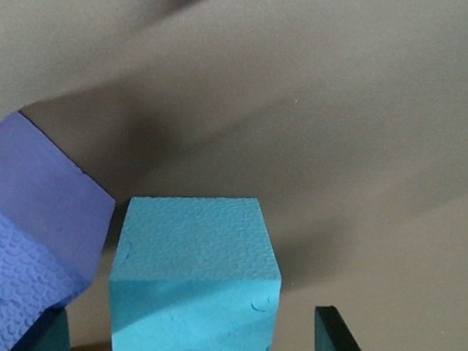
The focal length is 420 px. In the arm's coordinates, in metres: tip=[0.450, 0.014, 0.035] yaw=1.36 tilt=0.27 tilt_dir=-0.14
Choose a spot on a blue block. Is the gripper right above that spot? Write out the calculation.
Blue block: pixel (194, 278)
Going straight down, the gripper lands at: (192, 313)
Error right in the picture ≈ 0.001 m
Error up in the picture ≈ 0.027 m
Picture right, in the arm's axes = (cos(yaw), sin(yaw)) = (cos(1.36), sin(1.36)) = (0.209, 0.978)
Picture up, in the arm's axes = (-sin(yaw), cos(yaw)) = (-0.978, 0.209)
Move = error right · picture right + error up · picture up = 0.001 · (0.209, 0.978) + 0.027 · (-0.978, 0.209) = (-0.026, 0.007) m
Goal = tip + move = (0.450, 0.014) + (-0.026, 0.007) = (0.424, 0.021) m
Distance to move = √((-0.026)² + 0.007²) = 0.027 m
Lined up (within 0.02 m)? 0.027 ≥ 0.02, so no
